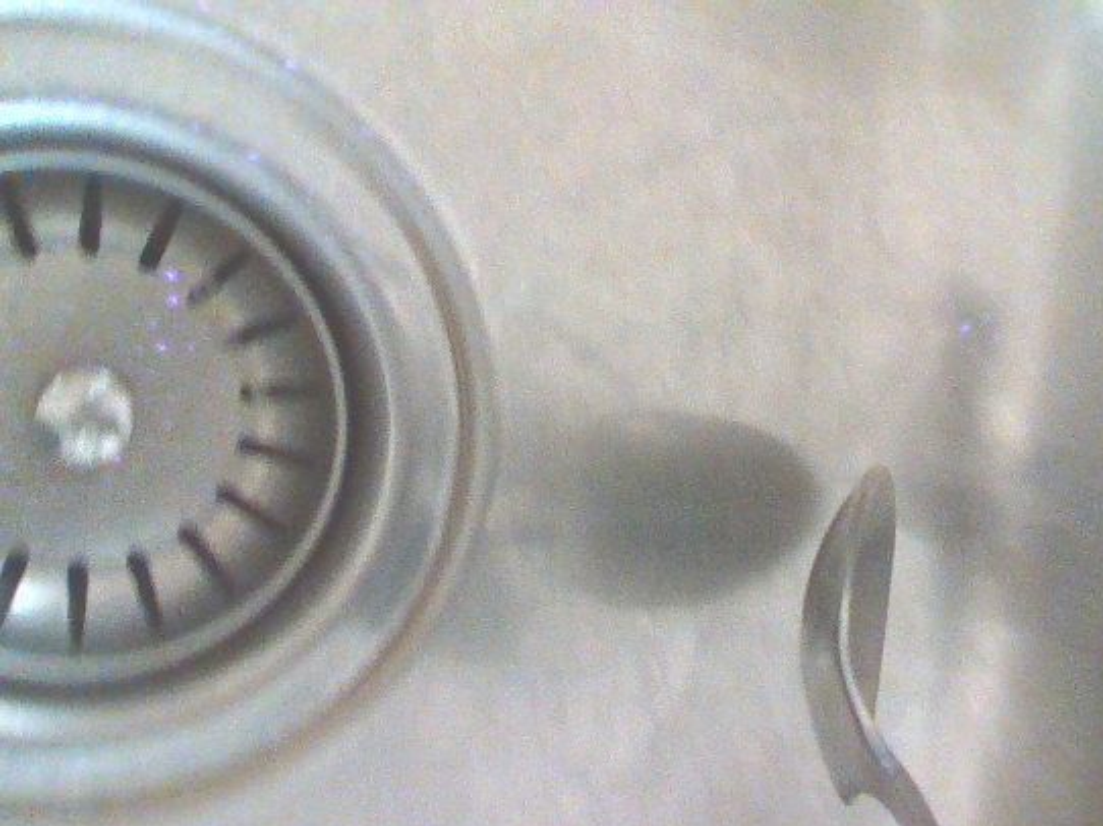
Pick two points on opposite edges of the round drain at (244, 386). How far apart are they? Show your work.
Actual size ≈ 11.2 cm
Opposite edges: (244, 45), (244, 761)
Size in pixels = 761 - 45 = 716 px
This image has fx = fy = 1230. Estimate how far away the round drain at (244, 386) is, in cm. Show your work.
Distance from the camera = focal length * actual size / size in pixels = 1230 * 11.2 / 716 = 19.2 cm
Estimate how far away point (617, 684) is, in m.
0.22
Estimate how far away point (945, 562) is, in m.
0.24
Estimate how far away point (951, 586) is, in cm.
23.9
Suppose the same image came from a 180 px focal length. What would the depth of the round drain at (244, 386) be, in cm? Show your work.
Distance from the camera = focal length * actual size / size in pixels = 180 * 11.2 / 716 = 2.8 cm
